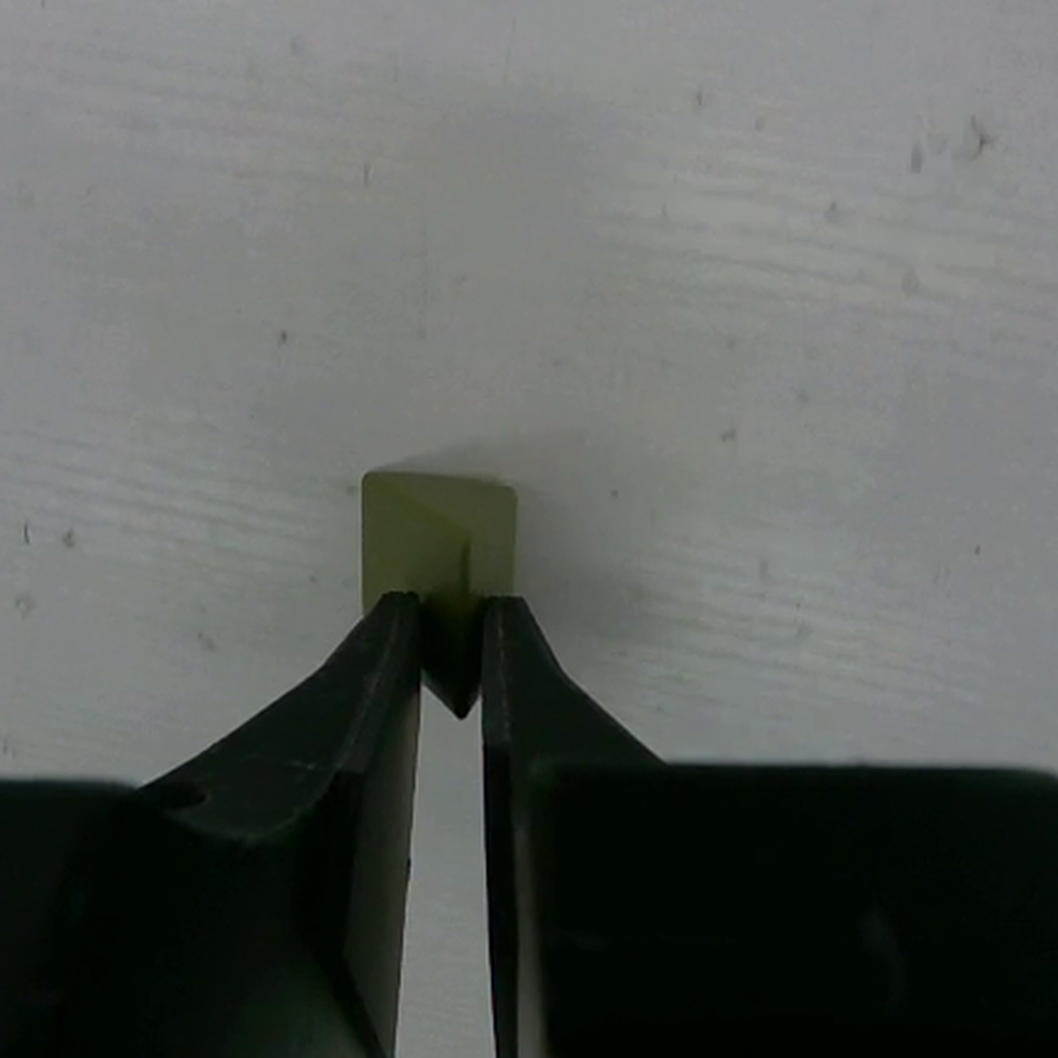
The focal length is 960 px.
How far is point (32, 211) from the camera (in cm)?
15.5
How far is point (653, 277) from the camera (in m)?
0.152
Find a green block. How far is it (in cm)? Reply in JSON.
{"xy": [436, 531], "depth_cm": 14.9}
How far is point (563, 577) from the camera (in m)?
0.167
